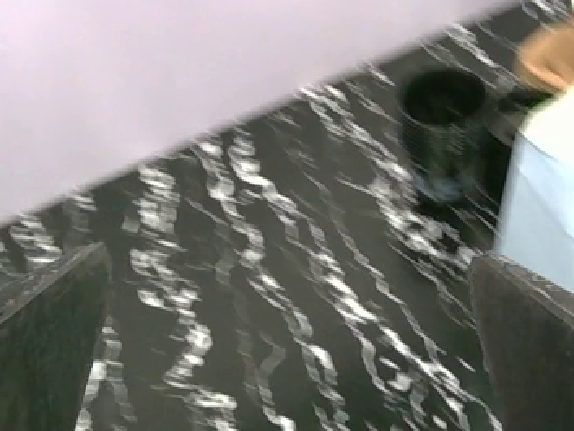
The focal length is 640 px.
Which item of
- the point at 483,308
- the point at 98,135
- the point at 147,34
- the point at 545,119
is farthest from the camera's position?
the point at 98,135

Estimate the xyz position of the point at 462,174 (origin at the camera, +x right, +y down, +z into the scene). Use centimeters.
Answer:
(17.8, -4.1, 63.9)

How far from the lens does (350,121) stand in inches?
31.11

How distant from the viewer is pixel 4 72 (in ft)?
2.077

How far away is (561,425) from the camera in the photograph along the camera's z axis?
101mm

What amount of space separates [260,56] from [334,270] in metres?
0.279

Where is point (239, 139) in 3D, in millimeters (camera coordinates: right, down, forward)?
(-59, -97, 802)

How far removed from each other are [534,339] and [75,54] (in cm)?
63.0

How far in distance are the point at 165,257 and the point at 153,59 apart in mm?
221

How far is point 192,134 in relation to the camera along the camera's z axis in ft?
2.643

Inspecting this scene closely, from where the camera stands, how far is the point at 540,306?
109 mm

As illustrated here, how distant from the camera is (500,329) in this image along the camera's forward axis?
0.130 m

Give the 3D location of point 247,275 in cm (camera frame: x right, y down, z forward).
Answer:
(-4.1, 6.3, 68.1)

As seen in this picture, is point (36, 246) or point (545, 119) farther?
point (36, 246)

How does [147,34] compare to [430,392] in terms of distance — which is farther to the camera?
[147,34]

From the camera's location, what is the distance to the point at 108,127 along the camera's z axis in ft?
2.430

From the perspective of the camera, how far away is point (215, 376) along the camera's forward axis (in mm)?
619

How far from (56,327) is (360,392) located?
0.501 metres

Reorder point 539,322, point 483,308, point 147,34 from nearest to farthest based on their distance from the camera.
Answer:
point 539,322 → point 483,308 → point 147,34

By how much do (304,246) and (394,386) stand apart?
0.589 feet

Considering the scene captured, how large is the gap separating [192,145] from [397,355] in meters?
0.375

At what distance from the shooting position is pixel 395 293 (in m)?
0.641

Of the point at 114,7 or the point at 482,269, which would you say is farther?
the point at 114,7
